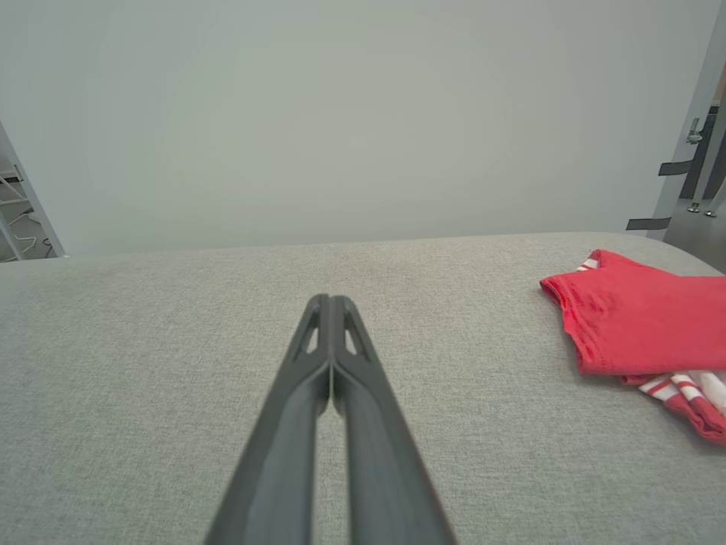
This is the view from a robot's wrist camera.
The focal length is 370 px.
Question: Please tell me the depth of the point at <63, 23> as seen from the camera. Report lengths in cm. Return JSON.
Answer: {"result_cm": 52.1}

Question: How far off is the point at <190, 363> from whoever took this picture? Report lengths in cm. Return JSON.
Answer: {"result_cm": 28.0}

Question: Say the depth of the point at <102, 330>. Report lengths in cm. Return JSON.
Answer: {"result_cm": 32.0}

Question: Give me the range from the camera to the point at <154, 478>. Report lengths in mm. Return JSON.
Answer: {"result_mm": 203}

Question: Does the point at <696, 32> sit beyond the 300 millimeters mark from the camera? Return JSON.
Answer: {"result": true}

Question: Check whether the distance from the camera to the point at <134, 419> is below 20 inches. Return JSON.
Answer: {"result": true}

